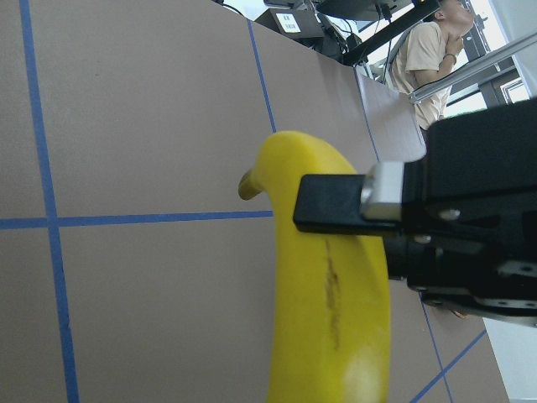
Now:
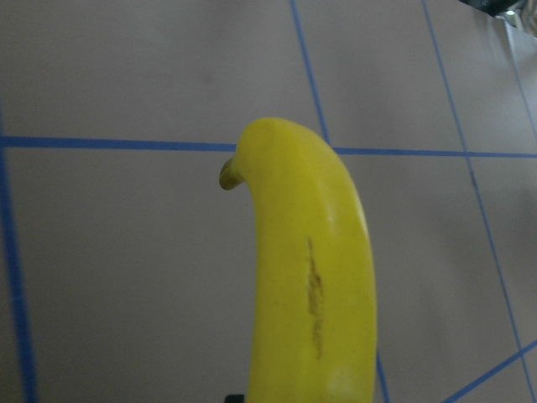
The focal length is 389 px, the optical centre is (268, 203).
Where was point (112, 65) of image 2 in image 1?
out of view
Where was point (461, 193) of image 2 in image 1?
hidden
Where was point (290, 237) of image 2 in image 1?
moved
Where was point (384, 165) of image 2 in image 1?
[158, 237]
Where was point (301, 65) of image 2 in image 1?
[12, 100]
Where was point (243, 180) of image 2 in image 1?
moved
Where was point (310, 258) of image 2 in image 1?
moved
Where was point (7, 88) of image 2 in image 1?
out of view
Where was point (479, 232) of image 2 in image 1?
hidden
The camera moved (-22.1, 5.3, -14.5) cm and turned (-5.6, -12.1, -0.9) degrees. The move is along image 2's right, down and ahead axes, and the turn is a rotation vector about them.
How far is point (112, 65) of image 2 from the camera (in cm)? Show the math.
In image 1: out of view, so can't triangulate
Depth by eye ≈ 40.9 cm
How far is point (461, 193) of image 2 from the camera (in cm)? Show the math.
In image 1: hidden, so can't triangulate
Depth by eye ≈ 75.4 cm
